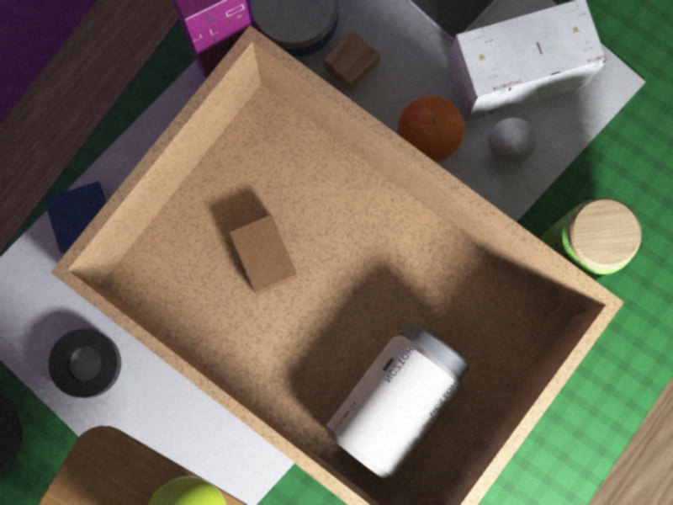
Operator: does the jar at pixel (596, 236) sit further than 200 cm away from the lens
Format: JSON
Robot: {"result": false}
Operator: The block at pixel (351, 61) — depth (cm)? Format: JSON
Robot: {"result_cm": 97.5}
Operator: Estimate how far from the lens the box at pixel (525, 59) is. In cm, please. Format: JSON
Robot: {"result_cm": 92.5}
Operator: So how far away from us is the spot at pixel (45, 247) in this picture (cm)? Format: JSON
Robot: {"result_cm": 97.5}
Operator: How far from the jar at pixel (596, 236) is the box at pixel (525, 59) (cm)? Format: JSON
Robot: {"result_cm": 17.9}
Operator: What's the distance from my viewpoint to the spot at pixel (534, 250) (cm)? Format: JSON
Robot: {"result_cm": 85.7}
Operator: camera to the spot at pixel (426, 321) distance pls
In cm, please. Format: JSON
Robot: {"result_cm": 96.5}
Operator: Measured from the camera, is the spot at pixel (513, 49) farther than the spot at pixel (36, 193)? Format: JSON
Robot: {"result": false}
